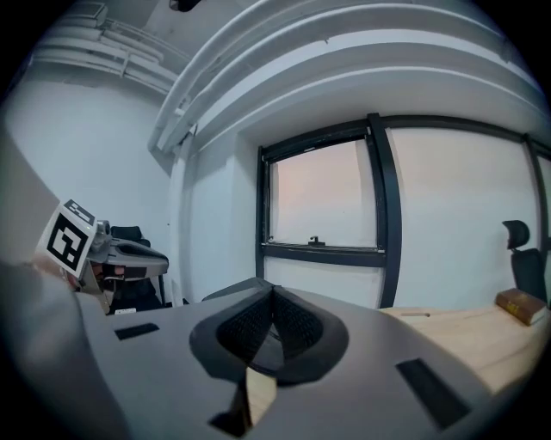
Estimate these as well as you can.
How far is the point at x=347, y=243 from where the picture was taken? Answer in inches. Approximately 29.5 inches
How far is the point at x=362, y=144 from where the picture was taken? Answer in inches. Approximately 26.6 inches
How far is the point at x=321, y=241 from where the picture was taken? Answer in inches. Approximately 33.1 inches
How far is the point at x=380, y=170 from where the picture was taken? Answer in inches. Approximately 22.8 inches
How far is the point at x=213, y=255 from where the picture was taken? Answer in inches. Approximately 36.7 inches
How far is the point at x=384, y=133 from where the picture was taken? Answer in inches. Approximately 21.0 inches
